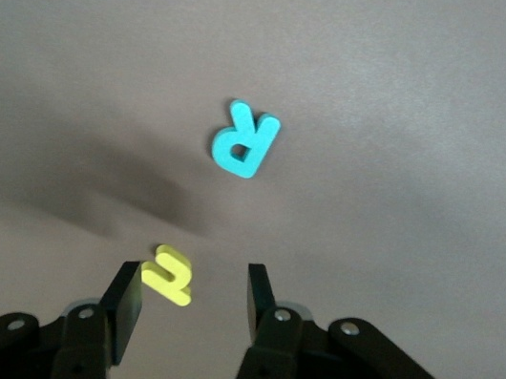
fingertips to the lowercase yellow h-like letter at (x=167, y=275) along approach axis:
4 cm
